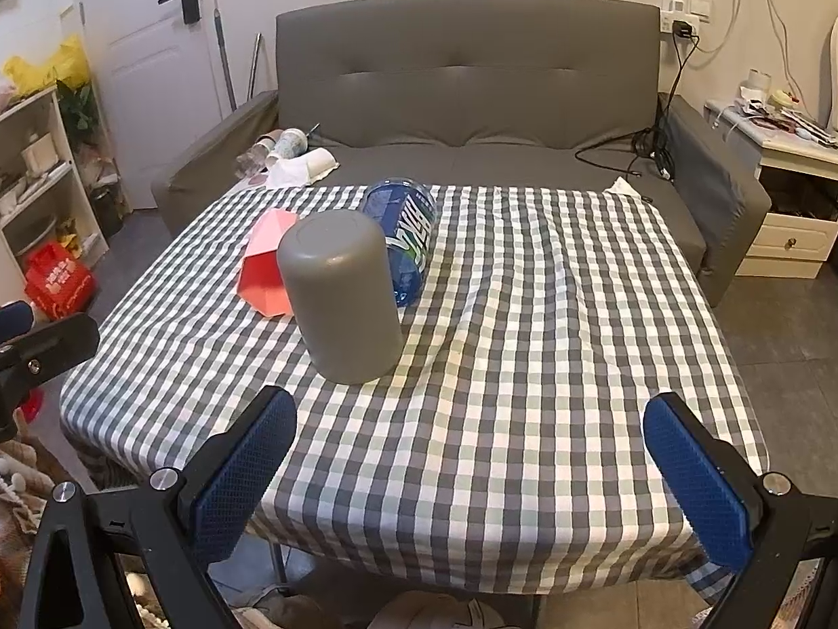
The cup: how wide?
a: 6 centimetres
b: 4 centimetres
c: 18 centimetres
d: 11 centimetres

a

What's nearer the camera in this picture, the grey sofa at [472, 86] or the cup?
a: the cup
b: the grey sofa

a

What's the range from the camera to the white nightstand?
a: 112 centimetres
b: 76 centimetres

a

